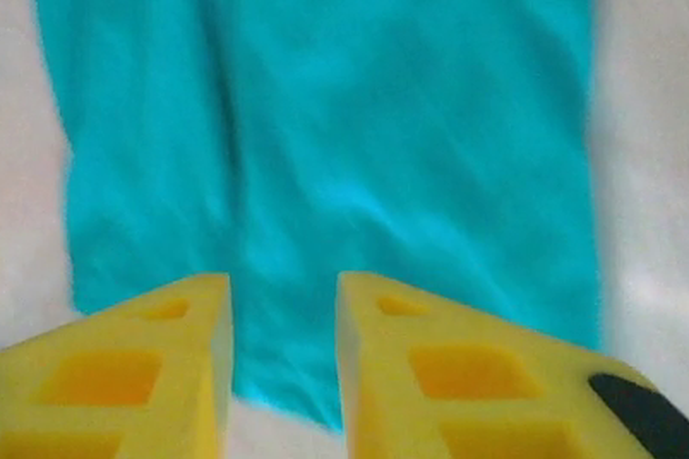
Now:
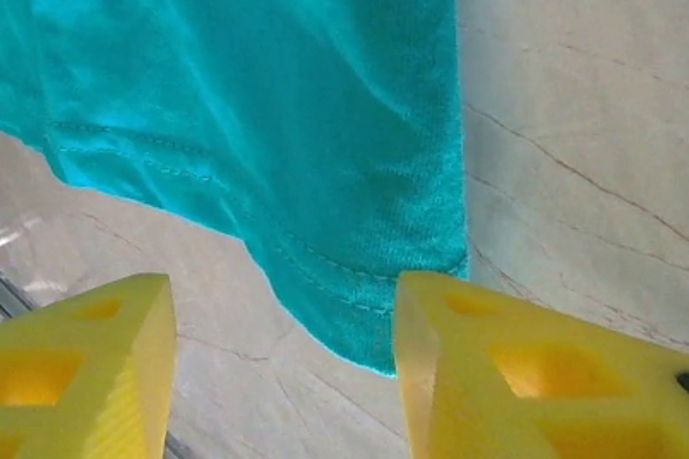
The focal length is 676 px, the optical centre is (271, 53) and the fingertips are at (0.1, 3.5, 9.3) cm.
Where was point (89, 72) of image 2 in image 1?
[281, 314]
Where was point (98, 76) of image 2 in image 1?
[288, 317]
